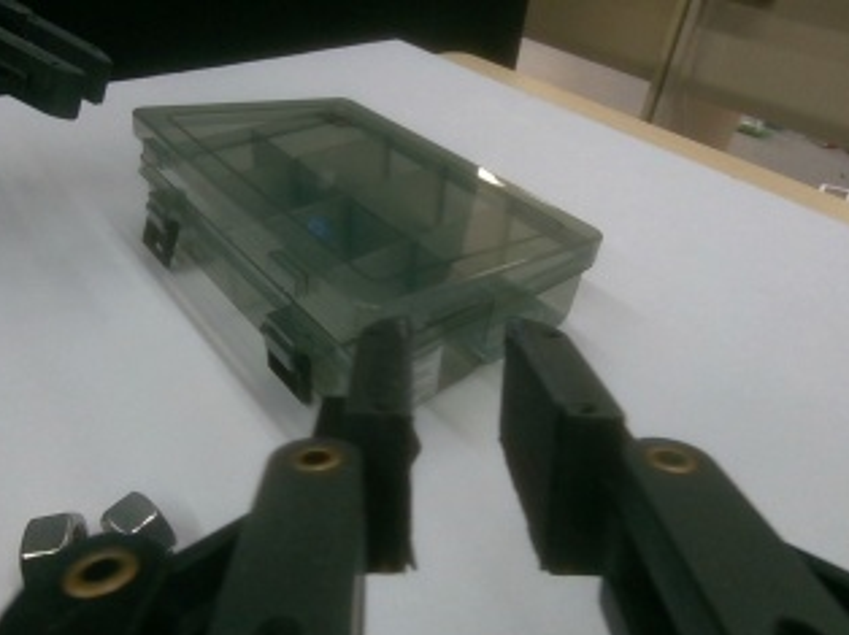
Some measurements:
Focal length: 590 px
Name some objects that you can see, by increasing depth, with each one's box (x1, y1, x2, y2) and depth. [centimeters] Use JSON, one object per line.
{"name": "silver metal nut", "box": [19, 513, 87, 584], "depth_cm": 16.2}
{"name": "silver metal nut", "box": [100, 492, 176, 549], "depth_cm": 16.7}
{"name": "clear plastic organizer box", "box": [135, 100, 600, 400], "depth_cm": 27.6}

